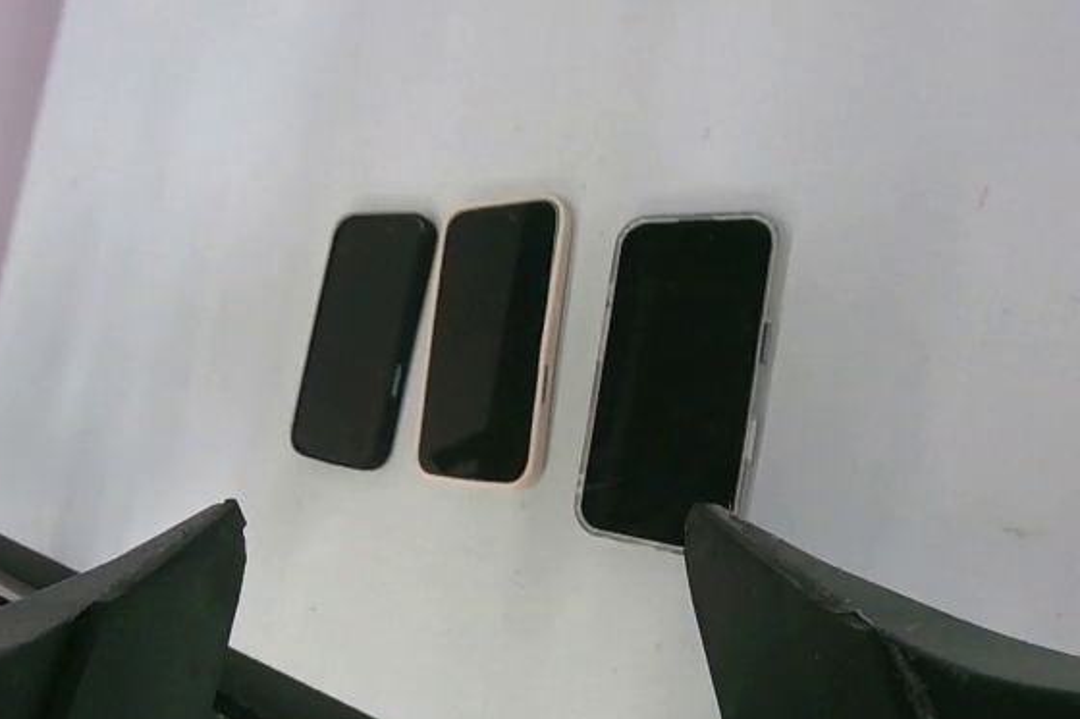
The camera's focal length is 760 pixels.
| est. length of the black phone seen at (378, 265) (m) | 0.149 |
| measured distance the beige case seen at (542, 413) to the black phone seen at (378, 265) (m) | 0.143 |
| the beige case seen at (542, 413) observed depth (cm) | 37.2 |
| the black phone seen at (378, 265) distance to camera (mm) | 441 |
